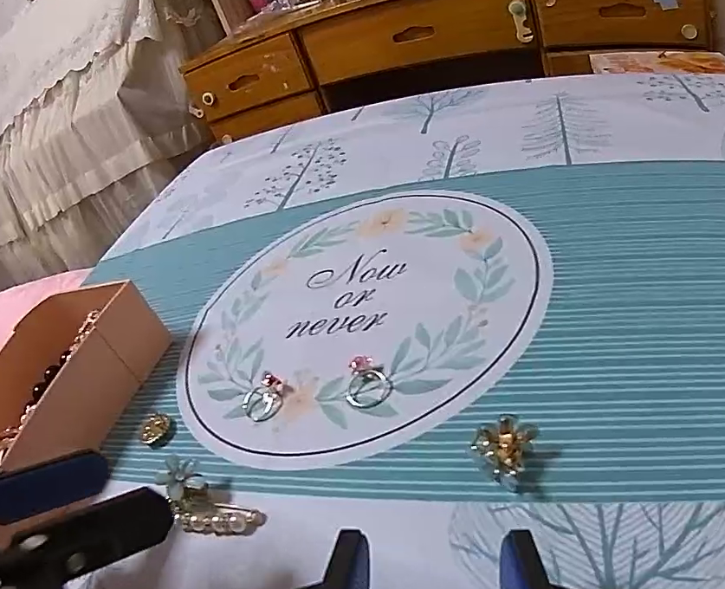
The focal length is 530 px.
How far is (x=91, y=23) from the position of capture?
48.75 inches

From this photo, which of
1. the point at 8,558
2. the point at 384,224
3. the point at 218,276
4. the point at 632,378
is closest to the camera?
the point at 8,558

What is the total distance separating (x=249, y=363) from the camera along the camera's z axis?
264 mm

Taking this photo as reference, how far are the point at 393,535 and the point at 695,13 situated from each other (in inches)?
41.72

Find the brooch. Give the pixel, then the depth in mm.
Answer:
(216, 517), 194 mm

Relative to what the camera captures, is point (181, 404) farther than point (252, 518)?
Yes

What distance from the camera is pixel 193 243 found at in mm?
417

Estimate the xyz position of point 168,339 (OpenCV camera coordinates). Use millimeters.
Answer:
(-118, 23, 308)

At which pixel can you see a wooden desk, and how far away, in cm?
(458, 28), 97.4 cm

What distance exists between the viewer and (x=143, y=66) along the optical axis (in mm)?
1253

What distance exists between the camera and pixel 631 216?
251 millimetres

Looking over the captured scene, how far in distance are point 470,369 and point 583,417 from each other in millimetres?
51

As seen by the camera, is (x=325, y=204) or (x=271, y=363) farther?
(x=325, y=204)

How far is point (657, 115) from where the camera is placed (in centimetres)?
33.7

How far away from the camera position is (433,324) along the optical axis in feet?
0.772

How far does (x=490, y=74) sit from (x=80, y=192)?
1.192 metres

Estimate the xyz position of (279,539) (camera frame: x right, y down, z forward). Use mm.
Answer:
(-32, 87, 176)

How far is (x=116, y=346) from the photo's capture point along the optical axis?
27.4cm

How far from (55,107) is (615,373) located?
1.689 m
